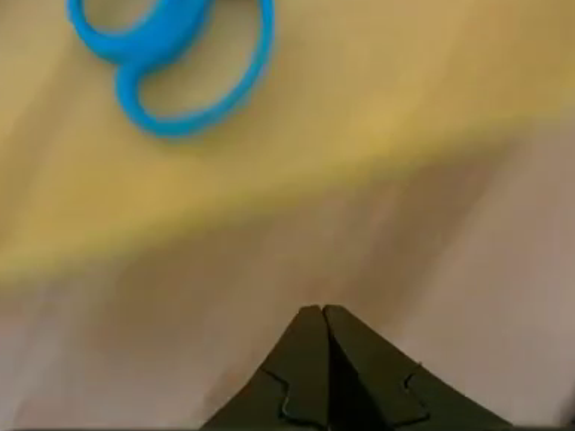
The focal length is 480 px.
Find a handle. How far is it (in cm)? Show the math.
Position in the image: (180, 26)
Edges: (152, 16), (255, 81)
Apparent span = √((255 − 152)² + (81 − 16)²) = 122 px
Real span ≈ 3.3 cm
Distance from the camera = focal length × real span / apparent span = 480 × 3.3 / 122 = 13.0 cm
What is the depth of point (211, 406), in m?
0.148
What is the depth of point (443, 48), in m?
0.150
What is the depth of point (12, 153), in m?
0.140
